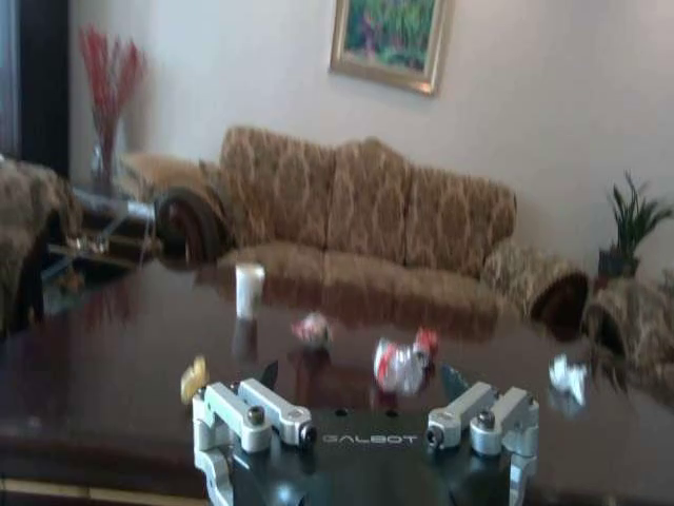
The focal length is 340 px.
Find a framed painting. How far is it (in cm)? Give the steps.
Pixel: (387, 41)
Edge pixels: (334, 37), (442, 47)
Size in the image = sqrt((442 - 334)^2 + (47 - 37)^2) = 108 px
Real size: about 79.9 cm
Distance from the camera = focal length * real size / size in the image = 340 * 79.9 / 108 = 251.5 cm
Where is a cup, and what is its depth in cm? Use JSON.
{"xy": [246, 289], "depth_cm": 89.7}
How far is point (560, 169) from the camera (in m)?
2.704
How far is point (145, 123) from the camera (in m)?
2.514
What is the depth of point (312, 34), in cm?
250.2
